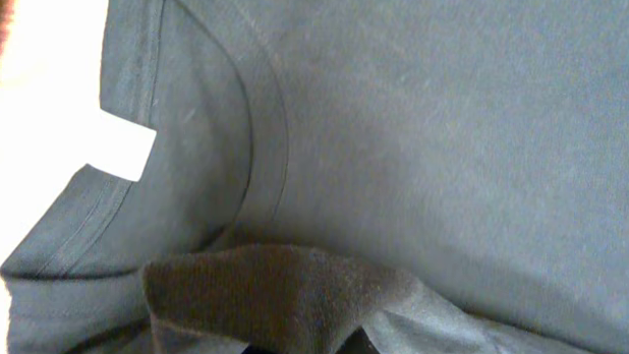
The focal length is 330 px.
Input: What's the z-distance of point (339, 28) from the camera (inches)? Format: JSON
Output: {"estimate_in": 7.2}
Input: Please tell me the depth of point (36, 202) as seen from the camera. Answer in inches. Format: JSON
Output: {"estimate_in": 7.0}
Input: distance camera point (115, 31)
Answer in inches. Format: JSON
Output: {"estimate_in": 6.9}
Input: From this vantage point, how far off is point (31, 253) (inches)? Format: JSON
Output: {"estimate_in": 6.9}
